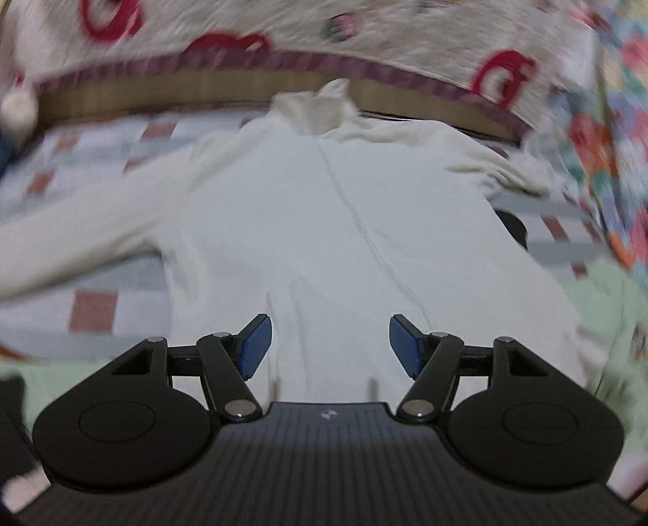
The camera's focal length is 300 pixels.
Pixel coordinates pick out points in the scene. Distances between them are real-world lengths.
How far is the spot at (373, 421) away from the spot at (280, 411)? About 0.020 meters, straight-line.
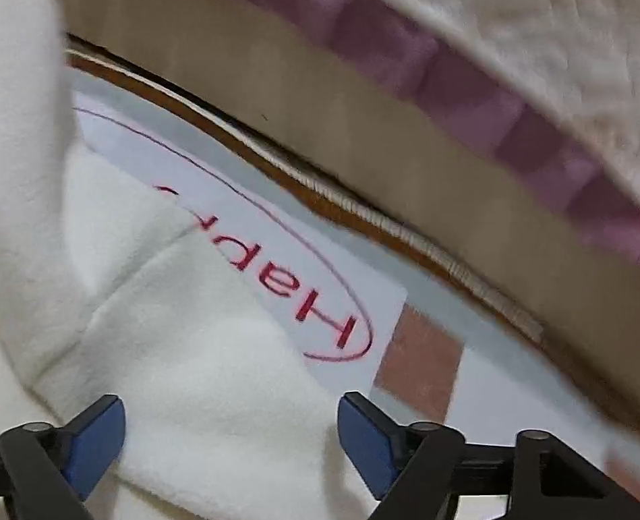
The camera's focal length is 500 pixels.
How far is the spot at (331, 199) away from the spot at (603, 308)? About 0.225 meters, straight-line.
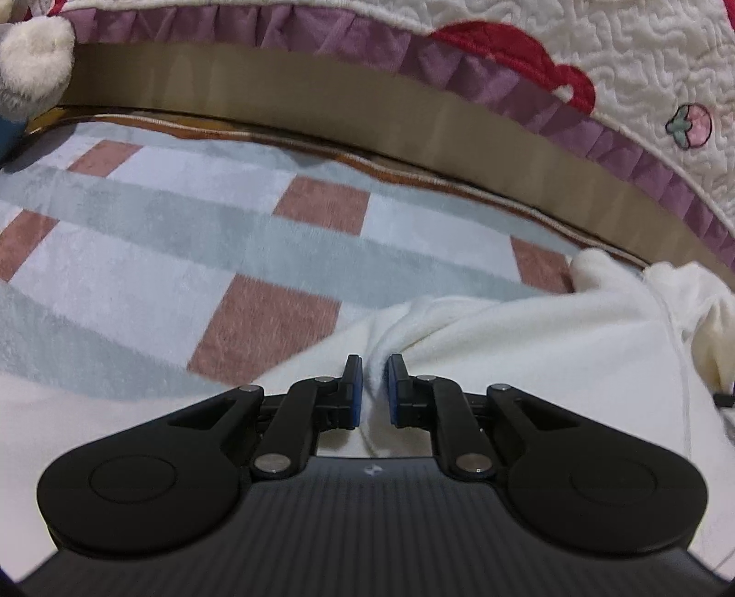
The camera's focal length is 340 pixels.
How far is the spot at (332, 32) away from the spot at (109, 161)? About 0.246 meters, straight-line.
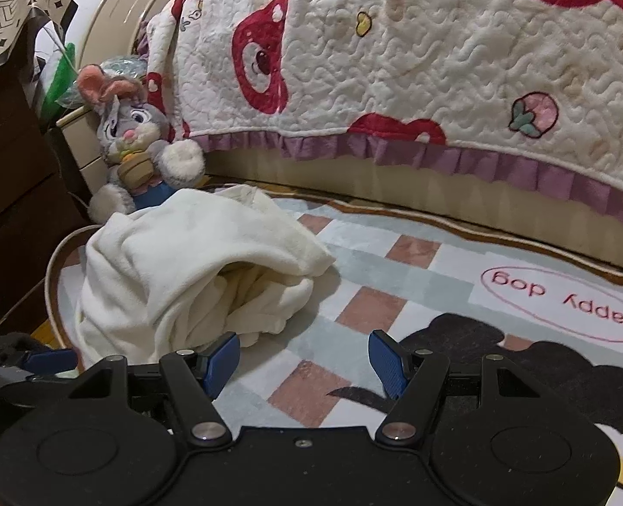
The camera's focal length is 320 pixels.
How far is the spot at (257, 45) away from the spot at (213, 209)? About 0.422 meters, straight-line.
